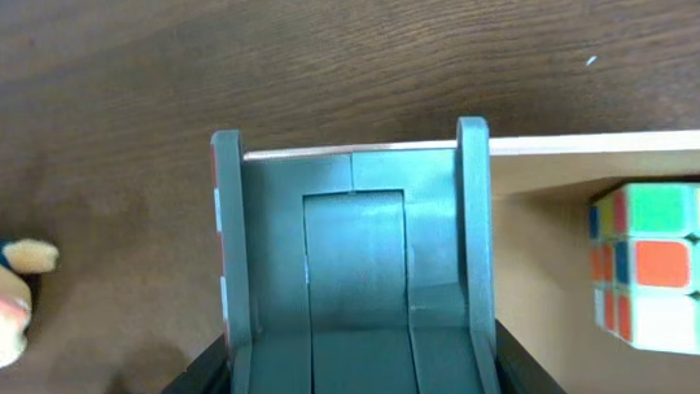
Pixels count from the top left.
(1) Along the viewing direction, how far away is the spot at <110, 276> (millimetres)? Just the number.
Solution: 292
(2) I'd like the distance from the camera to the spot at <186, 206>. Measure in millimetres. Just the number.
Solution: 280
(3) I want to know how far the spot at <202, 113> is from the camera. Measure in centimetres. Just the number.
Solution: 28.6
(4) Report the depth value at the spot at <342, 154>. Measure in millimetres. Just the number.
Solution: 81
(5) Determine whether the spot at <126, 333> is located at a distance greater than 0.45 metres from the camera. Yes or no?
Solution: no
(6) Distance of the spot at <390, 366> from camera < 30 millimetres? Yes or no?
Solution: no
